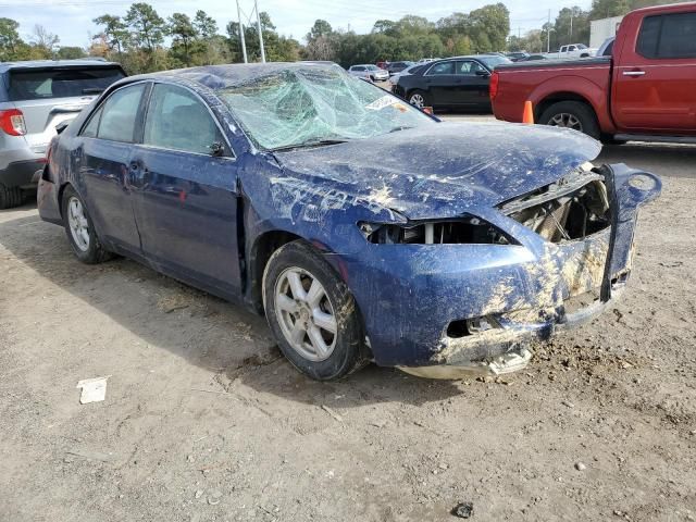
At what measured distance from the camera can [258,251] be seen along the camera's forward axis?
11.3 ft

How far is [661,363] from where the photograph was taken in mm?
3217

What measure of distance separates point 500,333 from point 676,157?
6976 millimetres

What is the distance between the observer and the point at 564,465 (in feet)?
8.30

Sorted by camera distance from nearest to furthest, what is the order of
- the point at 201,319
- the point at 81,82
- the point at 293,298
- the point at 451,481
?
1. the point at 451,481
2. the point at 293,298
3. the point at 201,319
4. the point at 81,82

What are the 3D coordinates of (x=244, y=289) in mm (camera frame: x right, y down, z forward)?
(-612, 170, 3627)

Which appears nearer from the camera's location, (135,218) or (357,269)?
(357,269)

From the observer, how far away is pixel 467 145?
11.2 ft

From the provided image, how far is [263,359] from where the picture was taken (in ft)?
11.9

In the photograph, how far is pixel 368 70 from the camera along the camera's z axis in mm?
49562

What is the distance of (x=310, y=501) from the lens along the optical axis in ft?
8.07

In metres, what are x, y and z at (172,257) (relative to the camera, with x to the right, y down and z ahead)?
(-1.19, -0.03, 4.16)

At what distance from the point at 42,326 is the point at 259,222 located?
2.12m

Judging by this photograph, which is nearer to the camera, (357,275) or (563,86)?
(357,275)

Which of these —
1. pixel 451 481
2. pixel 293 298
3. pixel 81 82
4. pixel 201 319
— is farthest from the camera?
pixel 81 82

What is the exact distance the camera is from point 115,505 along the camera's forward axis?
2.54 metres

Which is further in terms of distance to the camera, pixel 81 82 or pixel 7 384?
pixel 81 82

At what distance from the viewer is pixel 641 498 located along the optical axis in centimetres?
232

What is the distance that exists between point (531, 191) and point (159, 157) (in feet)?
8.05

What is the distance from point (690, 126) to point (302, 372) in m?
6.38

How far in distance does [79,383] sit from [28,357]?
2.04 feet

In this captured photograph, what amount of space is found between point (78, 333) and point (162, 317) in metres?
0.56

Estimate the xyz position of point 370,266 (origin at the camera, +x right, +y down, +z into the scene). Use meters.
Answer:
(0.10, 0.03, 2.76)
